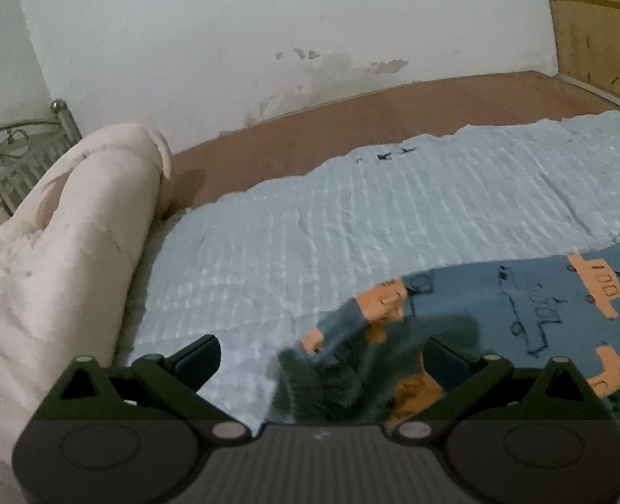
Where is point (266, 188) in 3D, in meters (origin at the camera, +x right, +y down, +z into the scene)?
(-0.074, -0.108, 0.534)

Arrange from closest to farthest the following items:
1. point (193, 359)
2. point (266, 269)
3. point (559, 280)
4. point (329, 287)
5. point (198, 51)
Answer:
point (193, 359)
point (559, 280)
point (329, 287)
point (266, 269)
point (198, 51)

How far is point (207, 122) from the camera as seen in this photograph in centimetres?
126.0

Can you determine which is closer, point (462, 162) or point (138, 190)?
point (462, 162)

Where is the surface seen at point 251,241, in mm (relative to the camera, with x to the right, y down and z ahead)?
(-76, -14, 410)

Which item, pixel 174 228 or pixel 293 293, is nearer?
pixel 293 293

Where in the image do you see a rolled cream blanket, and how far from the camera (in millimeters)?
[63,243], 318 millimeters

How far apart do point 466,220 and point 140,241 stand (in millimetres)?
483

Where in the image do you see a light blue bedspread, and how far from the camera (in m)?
(362, 221), 0.367 m

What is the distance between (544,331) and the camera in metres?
0.174

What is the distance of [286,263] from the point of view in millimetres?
351

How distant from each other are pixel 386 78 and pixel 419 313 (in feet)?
3.846

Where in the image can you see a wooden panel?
(609, 29)

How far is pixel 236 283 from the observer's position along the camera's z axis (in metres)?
0.355

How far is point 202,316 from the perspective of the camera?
1.088ft

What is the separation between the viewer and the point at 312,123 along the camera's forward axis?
96.2cm

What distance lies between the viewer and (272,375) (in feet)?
0.807

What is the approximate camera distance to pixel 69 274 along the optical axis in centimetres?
29.6

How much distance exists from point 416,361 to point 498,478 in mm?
170

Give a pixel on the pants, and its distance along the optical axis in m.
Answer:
(512, 302), 0.204 m

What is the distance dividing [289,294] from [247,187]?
1.535 ft

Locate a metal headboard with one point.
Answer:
[16,153]
